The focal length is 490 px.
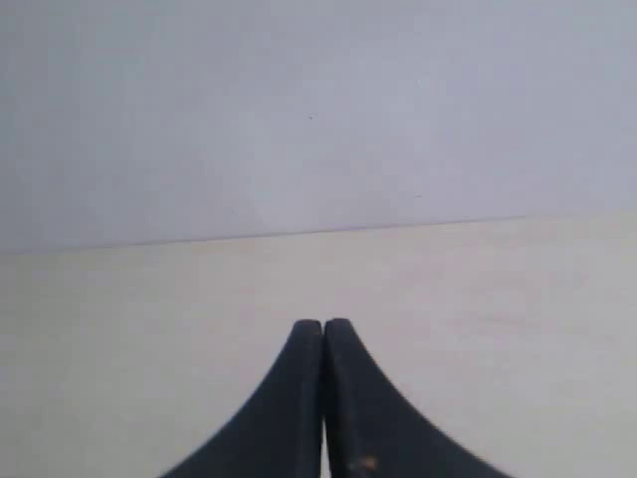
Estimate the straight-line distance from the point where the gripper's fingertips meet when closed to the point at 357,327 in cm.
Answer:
38.8

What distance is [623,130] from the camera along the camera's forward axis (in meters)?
0.45

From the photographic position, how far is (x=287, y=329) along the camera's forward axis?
524mm

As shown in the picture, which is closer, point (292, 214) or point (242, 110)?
point (242, 110)

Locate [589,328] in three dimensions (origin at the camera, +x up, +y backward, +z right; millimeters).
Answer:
(-94, -426, 234)

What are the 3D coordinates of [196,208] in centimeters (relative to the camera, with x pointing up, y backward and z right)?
(1.3, -64.5, -15.9)

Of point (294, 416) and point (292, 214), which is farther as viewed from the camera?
point (292, 214)

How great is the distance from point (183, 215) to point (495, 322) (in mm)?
412

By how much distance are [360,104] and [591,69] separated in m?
0.20

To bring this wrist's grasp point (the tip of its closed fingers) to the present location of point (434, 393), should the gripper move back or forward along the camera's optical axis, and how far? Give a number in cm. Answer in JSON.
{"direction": "forward", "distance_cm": 30.2}

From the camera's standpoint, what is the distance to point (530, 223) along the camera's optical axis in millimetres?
538

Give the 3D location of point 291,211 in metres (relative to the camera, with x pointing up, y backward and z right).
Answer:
(0.009, -0.611, -0.033)

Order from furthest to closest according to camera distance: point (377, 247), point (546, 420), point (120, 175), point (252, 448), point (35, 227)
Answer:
1. point (35, 227)
2. point (120, 175)
3. point (377, 247)
4. point (546, 420)
5. point (252, 448)

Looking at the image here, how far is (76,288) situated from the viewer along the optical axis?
691 mm

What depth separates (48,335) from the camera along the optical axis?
631 millimetres

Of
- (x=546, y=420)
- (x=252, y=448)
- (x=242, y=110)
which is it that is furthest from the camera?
(x=242, y=110)

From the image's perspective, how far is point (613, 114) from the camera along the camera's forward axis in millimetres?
441

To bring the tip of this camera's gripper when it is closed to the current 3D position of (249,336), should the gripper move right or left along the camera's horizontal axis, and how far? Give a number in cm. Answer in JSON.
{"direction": "left", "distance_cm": 7.5}

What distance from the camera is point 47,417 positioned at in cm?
52.6

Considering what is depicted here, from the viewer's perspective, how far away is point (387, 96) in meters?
0.47

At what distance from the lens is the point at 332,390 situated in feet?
0.30

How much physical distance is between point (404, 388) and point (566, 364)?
134 millimetres

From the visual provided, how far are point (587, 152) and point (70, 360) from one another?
23.83 inches

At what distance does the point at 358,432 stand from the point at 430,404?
378 millimetres

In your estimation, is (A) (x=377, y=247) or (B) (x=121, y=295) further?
(B) (x=121, y=295)

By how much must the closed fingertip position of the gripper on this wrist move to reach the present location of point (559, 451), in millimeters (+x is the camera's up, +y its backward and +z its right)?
(-136, -240, 175)

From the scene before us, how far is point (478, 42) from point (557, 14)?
62 millimetres
